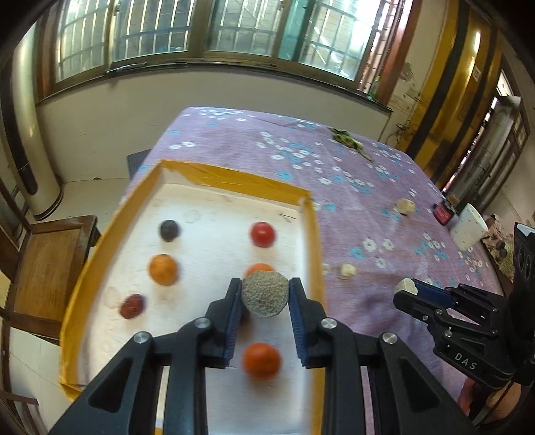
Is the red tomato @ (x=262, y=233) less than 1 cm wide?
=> no
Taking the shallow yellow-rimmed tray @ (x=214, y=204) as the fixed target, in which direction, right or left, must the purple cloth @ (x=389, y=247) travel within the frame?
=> left
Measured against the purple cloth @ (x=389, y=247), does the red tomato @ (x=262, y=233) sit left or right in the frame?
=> left
